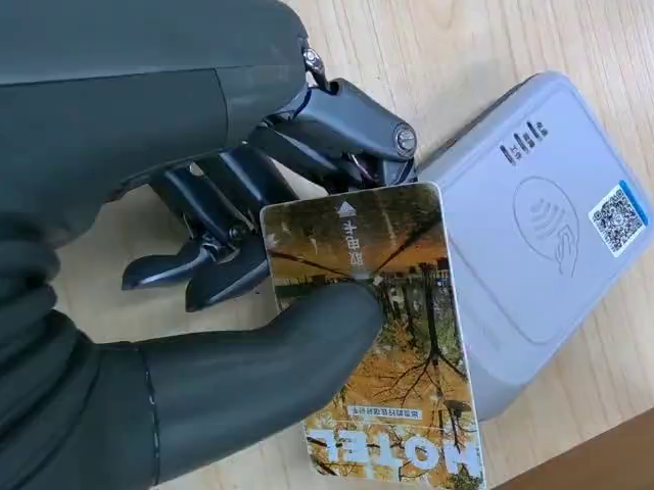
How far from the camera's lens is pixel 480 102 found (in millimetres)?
195

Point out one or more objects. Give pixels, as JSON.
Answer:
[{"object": "QR sticker", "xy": [618, 219]}]

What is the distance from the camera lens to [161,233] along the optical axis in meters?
0.171

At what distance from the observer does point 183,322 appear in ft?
0.560

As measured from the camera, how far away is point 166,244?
0.171 m

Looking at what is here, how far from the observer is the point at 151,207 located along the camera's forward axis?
0.171m

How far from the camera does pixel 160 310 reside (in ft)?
0.555
